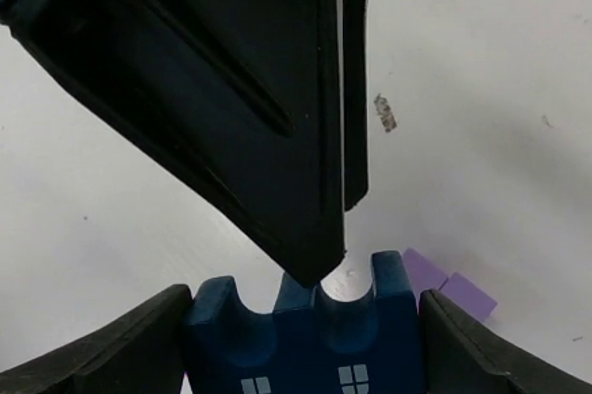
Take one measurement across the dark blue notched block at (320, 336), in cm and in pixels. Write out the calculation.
Real span ≈ 5.7 cm
Edge pixels: (184, 358), (417, 321)
Apparent span = √((417 − 184)² + (358 − 321)²) = 236 px
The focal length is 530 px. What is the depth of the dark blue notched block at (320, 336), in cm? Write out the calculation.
Distance from the camera = focal length × real span ÷ apparent span = 530 × 5.7 ÷ 236 = 12.8 cm
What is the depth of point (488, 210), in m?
0.369
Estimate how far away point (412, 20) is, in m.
0.412
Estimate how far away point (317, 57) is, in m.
0.106
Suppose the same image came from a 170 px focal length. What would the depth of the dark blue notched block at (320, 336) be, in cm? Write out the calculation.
Distance from the camera = focal length × real span ÷ apparent span = 170 × 5.7 ÷ 236 = 4.1 cm
